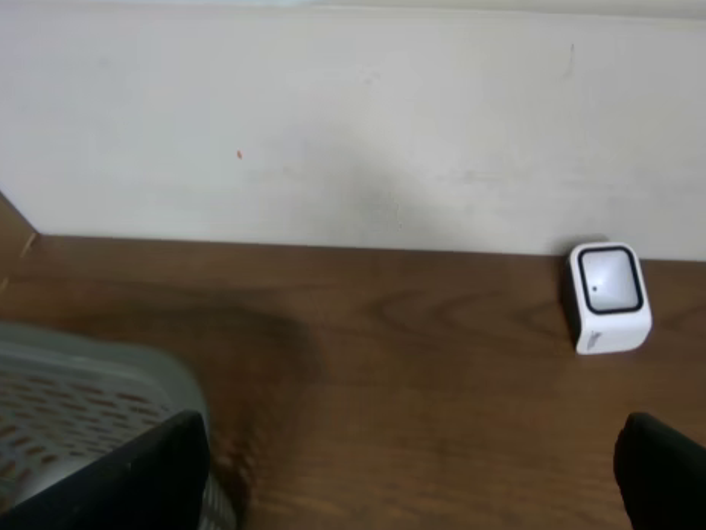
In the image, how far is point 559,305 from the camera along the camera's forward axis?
0.652 meters

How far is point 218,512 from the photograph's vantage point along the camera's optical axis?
19.48 inches

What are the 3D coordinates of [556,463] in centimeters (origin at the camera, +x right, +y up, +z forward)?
(22.9, -22.4, 53.4)

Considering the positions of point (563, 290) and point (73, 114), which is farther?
point (563, 290)

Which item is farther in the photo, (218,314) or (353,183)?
(218,314)

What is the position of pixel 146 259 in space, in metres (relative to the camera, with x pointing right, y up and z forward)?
(-0.299, 0.008, 0.760)

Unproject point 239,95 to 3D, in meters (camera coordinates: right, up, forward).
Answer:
(-0.120, 0.182, 0.546)

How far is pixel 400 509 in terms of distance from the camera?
0.525 m

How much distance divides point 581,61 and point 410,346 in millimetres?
382

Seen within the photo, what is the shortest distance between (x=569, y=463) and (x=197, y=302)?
517 millimetres

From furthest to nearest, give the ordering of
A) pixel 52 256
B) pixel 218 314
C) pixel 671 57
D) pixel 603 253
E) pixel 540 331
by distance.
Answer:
1. pixel 52 256
2. pixel 218 314
3. pixel 540 331
4. pixel 603 253
5. pixel 671 57

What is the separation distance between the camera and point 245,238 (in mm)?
756

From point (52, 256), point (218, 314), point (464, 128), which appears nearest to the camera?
point (464, 128)

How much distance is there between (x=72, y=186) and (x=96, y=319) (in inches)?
7.19

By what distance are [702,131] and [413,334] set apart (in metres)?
0.409

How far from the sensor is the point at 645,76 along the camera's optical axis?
1.484 feet

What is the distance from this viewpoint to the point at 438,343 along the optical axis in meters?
0.634

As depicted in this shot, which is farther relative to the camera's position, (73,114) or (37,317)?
(37,317)

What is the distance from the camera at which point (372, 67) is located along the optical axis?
0.494m

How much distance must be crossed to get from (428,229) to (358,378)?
22.6cm

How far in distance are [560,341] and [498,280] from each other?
120mm

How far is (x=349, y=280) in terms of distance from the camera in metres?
0.705

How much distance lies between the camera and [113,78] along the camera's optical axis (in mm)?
552
